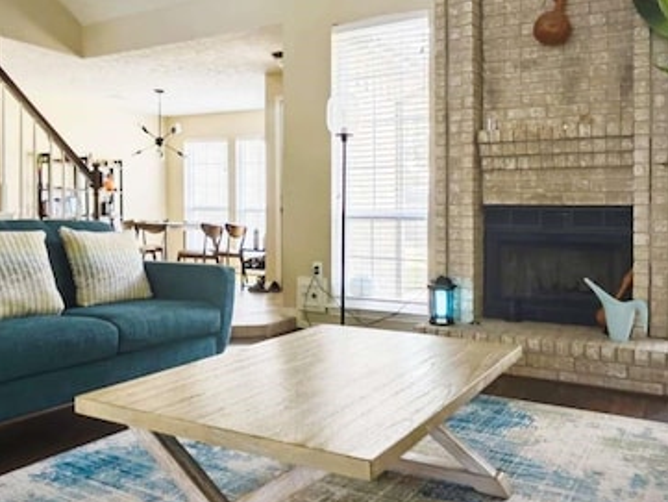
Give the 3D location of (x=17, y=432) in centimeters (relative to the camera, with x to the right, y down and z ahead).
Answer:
(-128, 73, 269)

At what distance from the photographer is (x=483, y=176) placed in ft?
13.6

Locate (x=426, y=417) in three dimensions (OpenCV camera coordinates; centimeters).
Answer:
(21, 39, 162)

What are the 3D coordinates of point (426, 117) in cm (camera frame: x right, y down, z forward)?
(58, -85, 437)

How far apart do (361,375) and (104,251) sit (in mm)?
1850

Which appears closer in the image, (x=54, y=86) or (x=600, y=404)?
(x=600, y=404)

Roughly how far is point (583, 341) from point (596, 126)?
3.77ft

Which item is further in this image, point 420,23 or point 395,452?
point 420,23

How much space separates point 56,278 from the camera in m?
3.19

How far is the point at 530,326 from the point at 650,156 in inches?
44.0

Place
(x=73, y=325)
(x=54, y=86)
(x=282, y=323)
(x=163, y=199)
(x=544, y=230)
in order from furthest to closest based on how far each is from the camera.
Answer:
(x=163, y=199)
(x=54, y=86)
(x=282, y=323)
(x=544, y=230)
(x=73, y=325)

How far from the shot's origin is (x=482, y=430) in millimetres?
2762

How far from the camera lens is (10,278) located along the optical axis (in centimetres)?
281

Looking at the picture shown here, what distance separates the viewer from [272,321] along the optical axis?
15.5 feet

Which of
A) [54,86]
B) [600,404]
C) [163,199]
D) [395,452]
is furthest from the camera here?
[163,199]

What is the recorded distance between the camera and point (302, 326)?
190 inches

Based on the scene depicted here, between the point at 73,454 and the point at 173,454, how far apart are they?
1.01 m

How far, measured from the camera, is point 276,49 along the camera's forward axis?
5586 mm

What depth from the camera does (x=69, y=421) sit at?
285cm

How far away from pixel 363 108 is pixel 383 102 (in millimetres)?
147

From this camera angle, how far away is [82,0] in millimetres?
5435

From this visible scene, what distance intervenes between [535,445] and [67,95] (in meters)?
7.29

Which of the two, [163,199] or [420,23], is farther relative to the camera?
[163,199]
